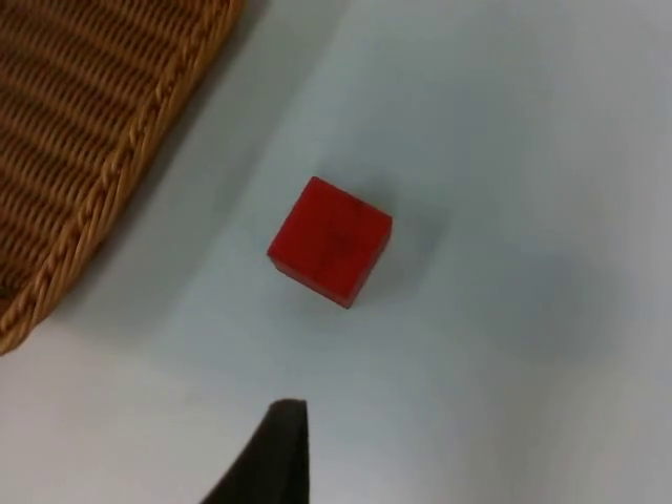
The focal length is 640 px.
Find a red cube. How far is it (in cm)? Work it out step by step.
Location: (332, 238)
Edges: (288, 216), (372, 265)
Span in pixels = sqrt((372 - 288)**2 + (265 - 216)**2) = 97 px
Real span ~ 5.1 cm
Depth = focal length * real span / span in pixels = 640 * 5.1 / 97 = 33.6 cm
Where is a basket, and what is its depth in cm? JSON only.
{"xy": [99, 74], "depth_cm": 39.9}
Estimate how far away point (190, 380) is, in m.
0.369
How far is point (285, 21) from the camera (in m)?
0.411
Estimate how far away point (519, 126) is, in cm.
38.7
